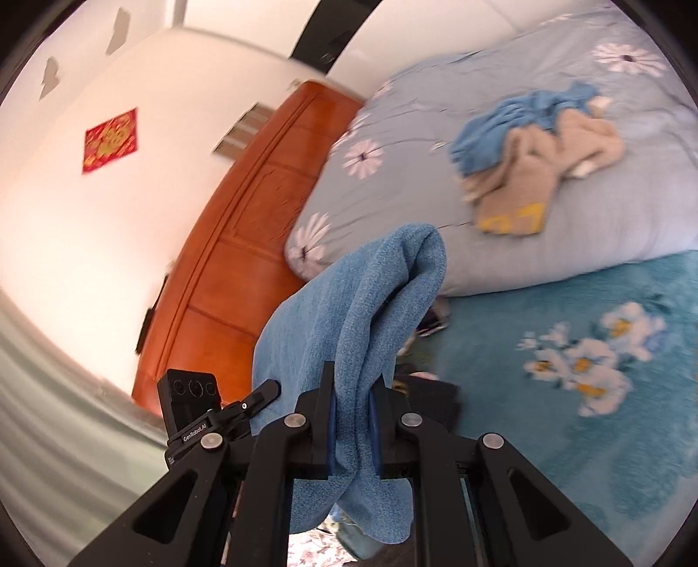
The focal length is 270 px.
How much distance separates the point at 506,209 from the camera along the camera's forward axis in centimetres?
36.8

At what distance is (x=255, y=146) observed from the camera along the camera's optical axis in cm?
98.3

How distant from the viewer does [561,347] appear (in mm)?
277

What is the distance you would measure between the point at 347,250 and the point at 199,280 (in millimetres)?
547

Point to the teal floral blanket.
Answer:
(589, 436)

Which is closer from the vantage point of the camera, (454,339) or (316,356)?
(316,356)

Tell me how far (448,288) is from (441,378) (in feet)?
0.555

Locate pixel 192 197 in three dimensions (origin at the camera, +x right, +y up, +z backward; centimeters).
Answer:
(-67.4, 43.8, -95.9)

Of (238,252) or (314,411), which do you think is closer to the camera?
(314,411)

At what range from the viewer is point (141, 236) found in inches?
34.07

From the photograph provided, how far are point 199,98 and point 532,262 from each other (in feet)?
5.276

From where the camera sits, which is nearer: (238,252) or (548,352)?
(548,352)

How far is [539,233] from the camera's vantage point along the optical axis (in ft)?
1.070

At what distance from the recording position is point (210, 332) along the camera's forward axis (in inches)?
32.69

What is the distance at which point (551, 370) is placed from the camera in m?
0.279

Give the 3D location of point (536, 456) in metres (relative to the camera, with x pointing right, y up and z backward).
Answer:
(0.245, -0.205, -0.235)

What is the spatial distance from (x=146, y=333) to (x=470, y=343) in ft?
3.596

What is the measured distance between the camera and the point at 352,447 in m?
0.097
